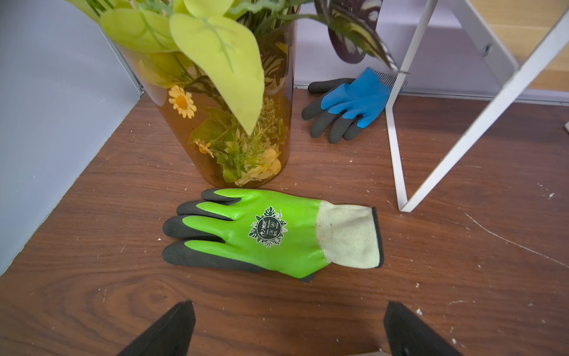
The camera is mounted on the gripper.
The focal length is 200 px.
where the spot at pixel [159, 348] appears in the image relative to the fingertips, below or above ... below
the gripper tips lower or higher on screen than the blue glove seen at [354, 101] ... lower
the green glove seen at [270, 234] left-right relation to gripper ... left
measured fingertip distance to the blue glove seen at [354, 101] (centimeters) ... 32
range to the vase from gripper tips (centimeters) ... 15
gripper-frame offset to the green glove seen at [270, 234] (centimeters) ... 2 left / 5 down / 11 forward
